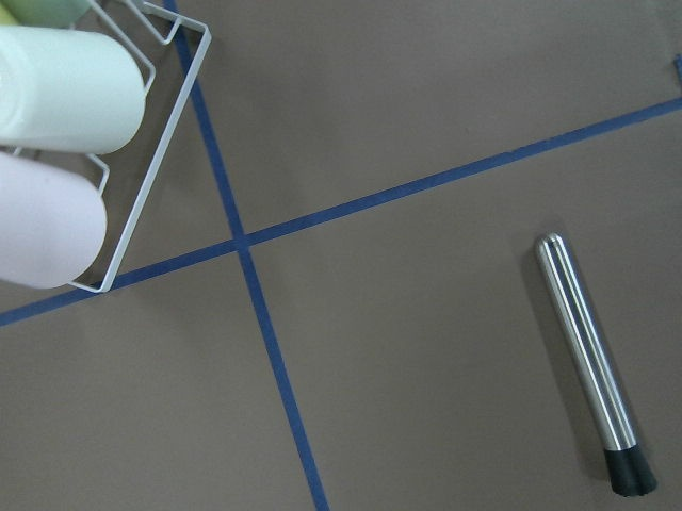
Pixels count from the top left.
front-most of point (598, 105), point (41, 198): Point (41, 198)
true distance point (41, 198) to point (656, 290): 45.5cm
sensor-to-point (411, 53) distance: 42.1cm
